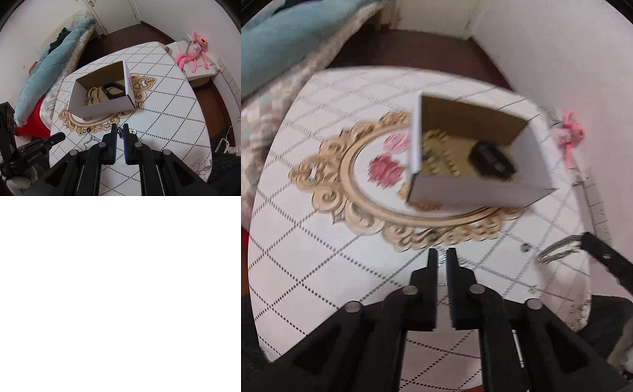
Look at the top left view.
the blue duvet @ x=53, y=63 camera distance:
46.7 cm.
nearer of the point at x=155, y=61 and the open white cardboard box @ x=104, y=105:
The open white cardboard box @ x=104, y=105.
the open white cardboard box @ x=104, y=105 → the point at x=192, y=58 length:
75.3 cm.
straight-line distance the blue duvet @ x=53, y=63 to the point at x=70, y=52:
22.2 cm.
